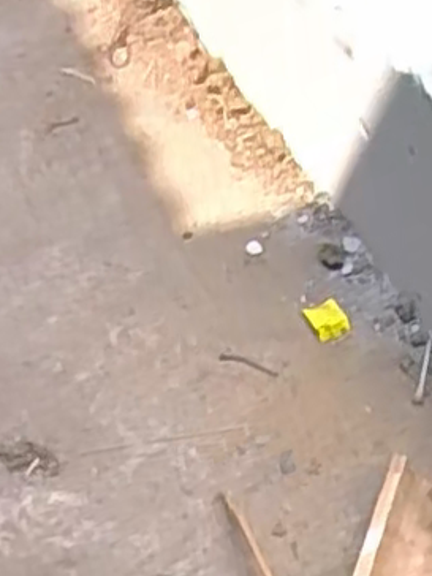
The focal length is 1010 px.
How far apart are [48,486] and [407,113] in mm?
341

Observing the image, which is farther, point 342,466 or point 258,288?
point 258,288

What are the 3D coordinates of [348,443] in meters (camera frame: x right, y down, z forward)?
(0.089, 0.104, 0.665)

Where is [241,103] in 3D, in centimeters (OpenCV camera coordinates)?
(2.3, -15.8, 90.7)

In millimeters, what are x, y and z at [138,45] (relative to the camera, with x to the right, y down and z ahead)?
(-71, -226, 1006)

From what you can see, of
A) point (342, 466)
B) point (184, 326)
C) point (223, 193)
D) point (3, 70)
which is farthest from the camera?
point (3, 70)

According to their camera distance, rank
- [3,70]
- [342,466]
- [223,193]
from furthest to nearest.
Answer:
[3,70] > [223,193] > [342,466]

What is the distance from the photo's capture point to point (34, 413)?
731 mm

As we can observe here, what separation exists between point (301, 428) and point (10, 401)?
213 millimetres

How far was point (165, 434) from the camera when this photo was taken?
0.706 metres

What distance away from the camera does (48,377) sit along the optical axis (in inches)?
29.54

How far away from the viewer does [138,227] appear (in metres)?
0.855

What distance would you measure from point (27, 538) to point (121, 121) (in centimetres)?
42.8

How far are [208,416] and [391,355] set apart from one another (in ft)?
0.459

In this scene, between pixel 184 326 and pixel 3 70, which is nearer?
pixel 184 326

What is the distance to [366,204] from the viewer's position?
0.756 meters

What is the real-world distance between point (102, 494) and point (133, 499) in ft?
0.075

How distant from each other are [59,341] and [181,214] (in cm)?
15.8

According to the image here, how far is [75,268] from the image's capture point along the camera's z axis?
32.34 inches

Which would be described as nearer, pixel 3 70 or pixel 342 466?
pixel 342 466

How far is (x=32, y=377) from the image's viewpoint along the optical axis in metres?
0.751

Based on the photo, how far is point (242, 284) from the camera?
2.593ft

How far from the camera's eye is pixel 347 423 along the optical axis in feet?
2.229
